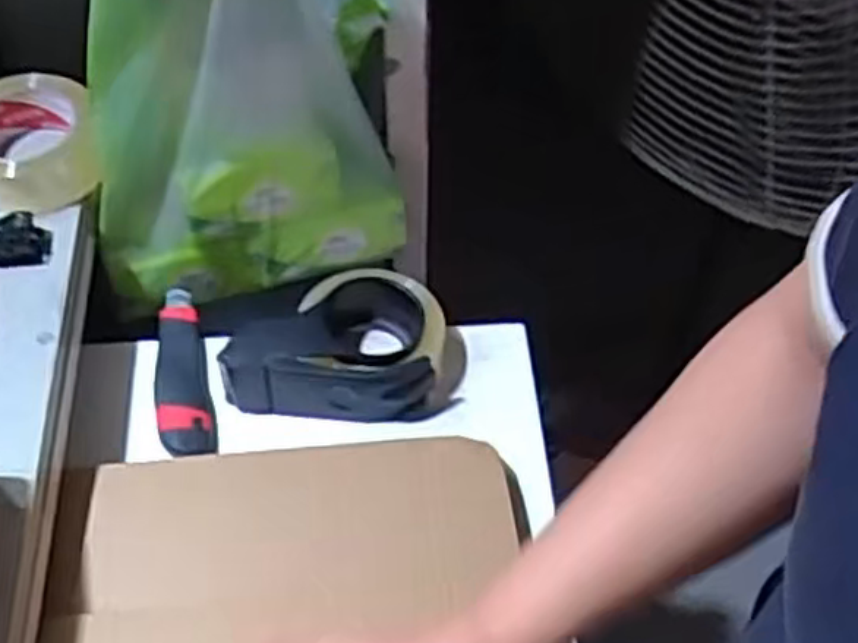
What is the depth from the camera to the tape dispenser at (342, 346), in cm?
75.5
